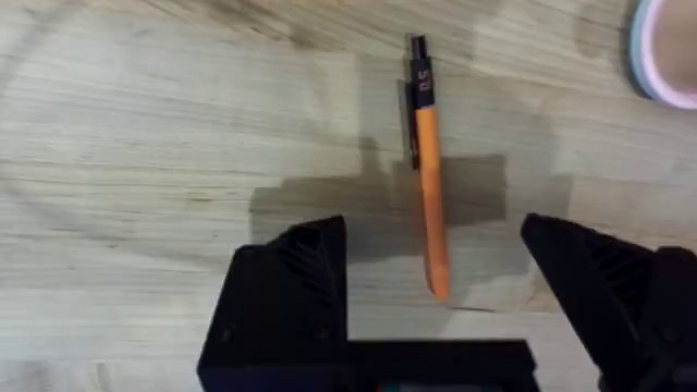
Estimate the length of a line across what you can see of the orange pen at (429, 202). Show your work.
True size ≈ 14.3 cm
Edge pixels: (416, 37), (438, 298)
Apparent size = sqrt((438 - 416)^2 + (298 - 37)^2) = 262 px
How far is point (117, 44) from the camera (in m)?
0.173
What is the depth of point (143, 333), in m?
0.217
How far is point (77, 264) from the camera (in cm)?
20.0
